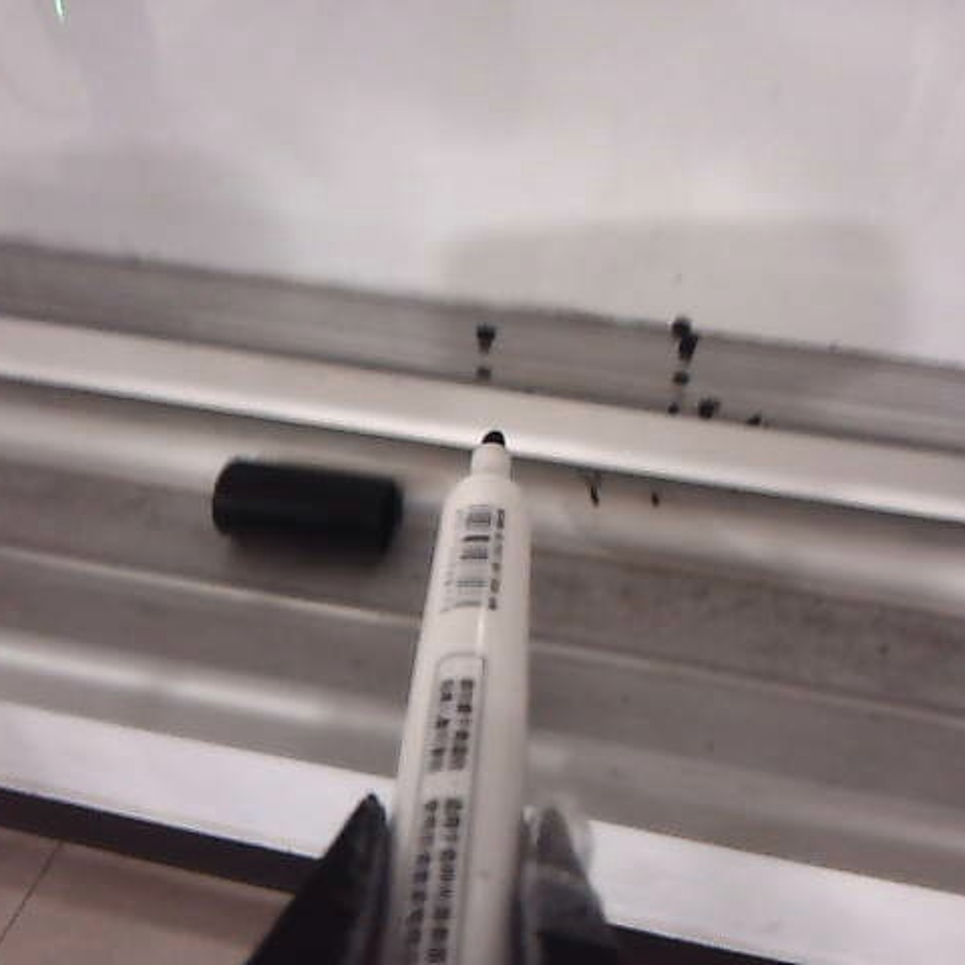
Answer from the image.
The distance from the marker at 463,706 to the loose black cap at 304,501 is 0.08 m.
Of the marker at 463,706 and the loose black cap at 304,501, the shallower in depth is the marker.
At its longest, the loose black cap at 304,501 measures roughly 0.03 m.
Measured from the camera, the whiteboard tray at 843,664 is 0.15 m away.
